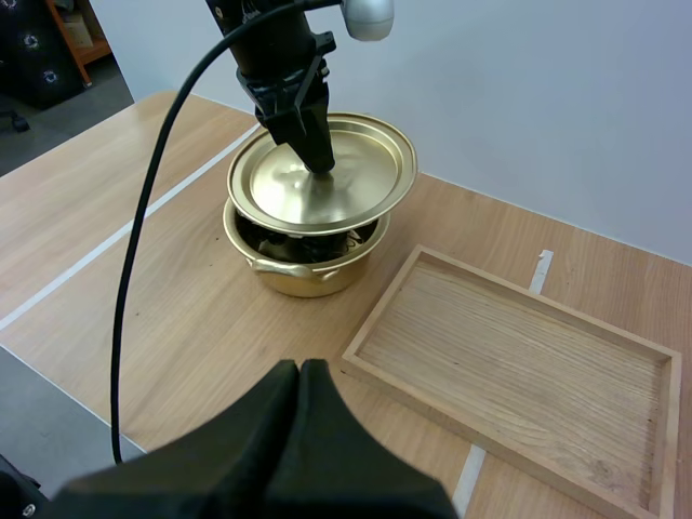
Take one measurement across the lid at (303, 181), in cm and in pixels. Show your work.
Real size ≈ 17.0 cm
Opposite edges: (232, 200), (414, 152)
Size in the image = √((414 - 232)² + (200 - 152)²) = 188 px
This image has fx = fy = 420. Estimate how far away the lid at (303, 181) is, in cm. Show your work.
Depth = focal length × real size / size in the image = 420 × 17.0 / 188 = 38.0 cm
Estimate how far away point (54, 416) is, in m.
1.09
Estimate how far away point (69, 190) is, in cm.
54.2
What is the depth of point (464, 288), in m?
0.43
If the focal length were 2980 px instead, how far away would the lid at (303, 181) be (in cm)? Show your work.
Depth = focal length × real size / size in the image = 2980 × 17.0 / 188 = 269.5 cm
